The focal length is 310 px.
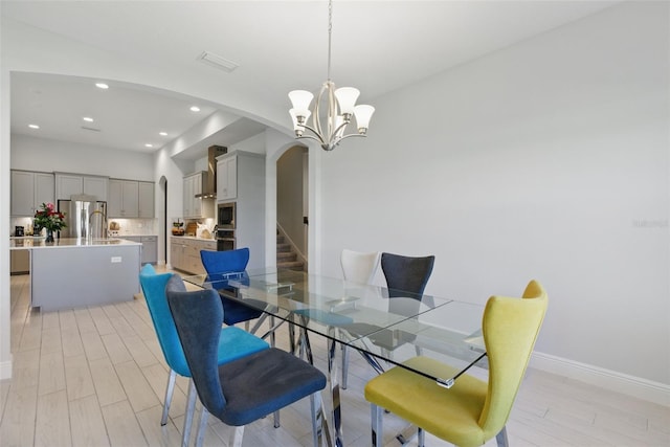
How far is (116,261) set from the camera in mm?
4512

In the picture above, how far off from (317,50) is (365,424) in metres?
2.95

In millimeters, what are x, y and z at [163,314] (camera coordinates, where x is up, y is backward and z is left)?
(-424, -1433, 797)

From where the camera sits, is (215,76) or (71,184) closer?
(215,76)

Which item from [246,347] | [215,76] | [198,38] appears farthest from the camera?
[215,76]

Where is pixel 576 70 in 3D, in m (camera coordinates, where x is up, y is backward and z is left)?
(1.19, -2.40, -1.88)

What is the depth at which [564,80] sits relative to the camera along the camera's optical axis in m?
2.45

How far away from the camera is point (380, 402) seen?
1.32 m

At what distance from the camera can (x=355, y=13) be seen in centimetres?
229

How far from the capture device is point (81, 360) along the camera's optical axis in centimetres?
262

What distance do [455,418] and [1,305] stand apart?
10.4 feet

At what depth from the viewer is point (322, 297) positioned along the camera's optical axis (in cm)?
216

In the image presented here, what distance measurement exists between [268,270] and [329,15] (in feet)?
7.71

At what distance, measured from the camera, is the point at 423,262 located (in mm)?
2486

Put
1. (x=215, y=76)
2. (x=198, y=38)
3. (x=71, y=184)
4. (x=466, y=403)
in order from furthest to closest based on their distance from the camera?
(x=71, y=184) → (x=215, y=76) → (x=198, y=38) → (x=466, y=403)

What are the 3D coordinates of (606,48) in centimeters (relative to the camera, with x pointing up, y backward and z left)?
(129, -227, -201)

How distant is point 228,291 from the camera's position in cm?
237

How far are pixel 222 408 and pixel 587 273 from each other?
2.66 m

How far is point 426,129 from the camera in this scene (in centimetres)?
332

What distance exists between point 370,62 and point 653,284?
112 inches

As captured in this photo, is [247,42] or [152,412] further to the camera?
[247,42]

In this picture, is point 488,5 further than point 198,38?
No

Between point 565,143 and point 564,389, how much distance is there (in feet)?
6.12
